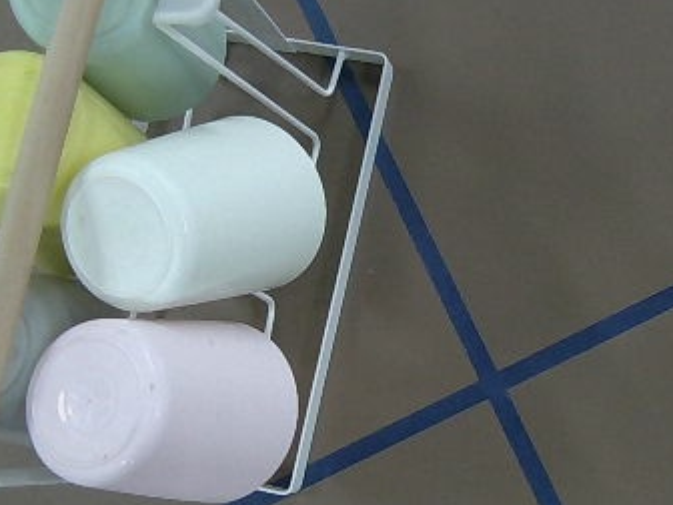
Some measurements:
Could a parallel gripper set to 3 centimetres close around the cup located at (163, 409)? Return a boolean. false
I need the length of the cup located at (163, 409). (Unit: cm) 10.0
